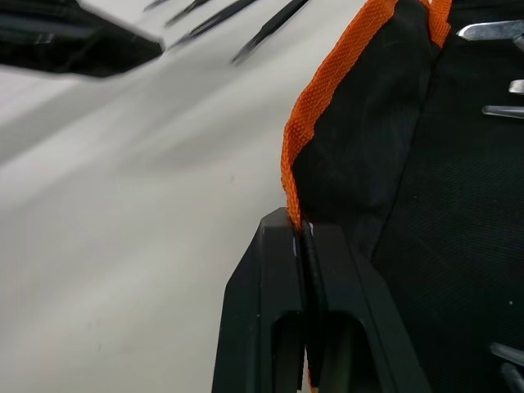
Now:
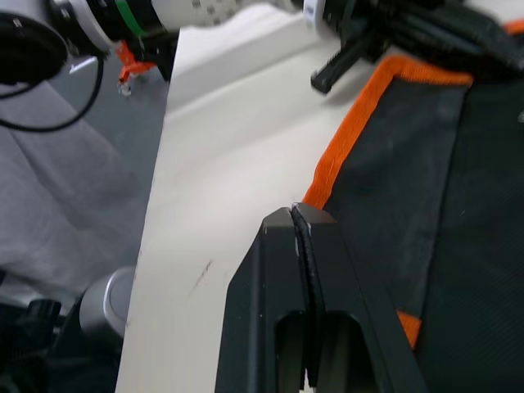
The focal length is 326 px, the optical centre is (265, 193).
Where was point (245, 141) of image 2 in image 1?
[68, 240]
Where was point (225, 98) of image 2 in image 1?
[48, 186]
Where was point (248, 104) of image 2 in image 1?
[72, 190]
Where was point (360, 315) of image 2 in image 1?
on the gripper
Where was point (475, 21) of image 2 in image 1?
moved
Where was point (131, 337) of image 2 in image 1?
out of view
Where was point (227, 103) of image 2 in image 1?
[50, 192]
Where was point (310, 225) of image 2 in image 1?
on the gripper
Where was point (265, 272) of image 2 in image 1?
on the gripper
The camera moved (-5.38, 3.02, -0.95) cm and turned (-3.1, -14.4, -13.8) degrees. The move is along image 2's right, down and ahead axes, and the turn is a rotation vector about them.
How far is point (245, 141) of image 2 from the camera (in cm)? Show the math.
In image 1: (68, 240)
Lens distortion: small
Without the rotation = (68, 240) rotated by (3.1, 14.4, 13.8) degrees = (164, 184)
Shift in x = 164 - 245 = -81 px
Pixels from centre = 164 - 265 = -101 px
Depth = (focal length * move right - pixels from centre * move ahead) / shift = (326 * (-5.38) - (-101) * (-0.95)) / (-81) = (-1753.88 - 95.95) / (-81) = -1849.83 / (-81) = 22.8 cm
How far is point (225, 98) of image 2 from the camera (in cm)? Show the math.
In image 1: (48, 186)
Lens distortion: small
Without the rotation = (48, 186) rotated by (3.1, 14.4, 13.8) degrees = (158, 133)
Shift in x = 158 - 225 = -67 px
Pixels from centre = 158 - 265 = -107 px
Depth = (focal length * move right - pixels from centre * move ahead) / shift = (326 * (-5.38) - (-107) * (-0.95)) / (-67) = (-1753.88 - 101.65) / (-67) = -1855.53 / (-67) = 27.7 cm
